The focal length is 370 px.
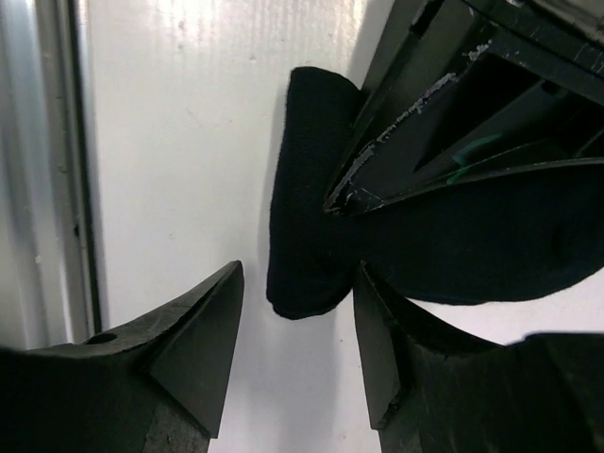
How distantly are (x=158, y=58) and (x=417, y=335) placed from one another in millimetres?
134

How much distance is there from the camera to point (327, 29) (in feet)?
0.468

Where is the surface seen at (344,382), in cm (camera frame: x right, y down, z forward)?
(1.8, 8.3, 19.3)

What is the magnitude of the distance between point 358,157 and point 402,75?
0.094ft

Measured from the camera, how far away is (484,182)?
165mm

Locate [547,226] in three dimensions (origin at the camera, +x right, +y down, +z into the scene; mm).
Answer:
(110, 1, 170)

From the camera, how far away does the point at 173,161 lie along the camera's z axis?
0.499ft

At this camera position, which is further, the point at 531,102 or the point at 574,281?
the point at 574,281

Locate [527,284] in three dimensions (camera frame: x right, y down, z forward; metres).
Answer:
(0.104, 0.029, 0.176)

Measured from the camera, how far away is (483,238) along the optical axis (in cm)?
17.2

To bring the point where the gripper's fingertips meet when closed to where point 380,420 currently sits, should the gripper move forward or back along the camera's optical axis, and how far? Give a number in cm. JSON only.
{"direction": "back", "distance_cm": 6.1}

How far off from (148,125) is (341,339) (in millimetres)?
131

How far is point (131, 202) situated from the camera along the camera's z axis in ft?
0.510

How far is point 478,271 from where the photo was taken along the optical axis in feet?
0.572

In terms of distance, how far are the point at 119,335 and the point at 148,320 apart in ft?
0.036

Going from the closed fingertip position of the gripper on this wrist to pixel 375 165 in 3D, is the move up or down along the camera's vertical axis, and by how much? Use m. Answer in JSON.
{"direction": "up", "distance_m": 0.039}

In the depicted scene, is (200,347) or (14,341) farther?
(14,341)

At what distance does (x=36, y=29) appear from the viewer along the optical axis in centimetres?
13.3

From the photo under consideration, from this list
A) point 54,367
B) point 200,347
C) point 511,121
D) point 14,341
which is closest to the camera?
point 54,367

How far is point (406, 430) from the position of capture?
2.79 inches

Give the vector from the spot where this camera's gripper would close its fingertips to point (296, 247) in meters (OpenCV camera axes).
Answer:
(0.000, -0.009, 0.009)

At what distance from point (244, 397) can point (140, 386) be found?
0.144 m

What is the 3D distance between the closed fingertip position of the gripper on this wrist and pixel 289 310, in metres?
0.029

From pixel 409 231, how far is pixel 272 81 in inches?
3.43

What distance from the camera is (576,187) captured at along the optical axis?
0.164 metres

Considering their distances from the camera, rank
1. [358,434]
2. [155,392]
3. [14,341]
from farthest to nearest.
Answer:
1. [358,434]
2. [14,341]
3. [155,392]

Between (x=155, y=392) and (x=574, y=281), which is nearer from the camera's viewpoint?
(x=155, y=392)
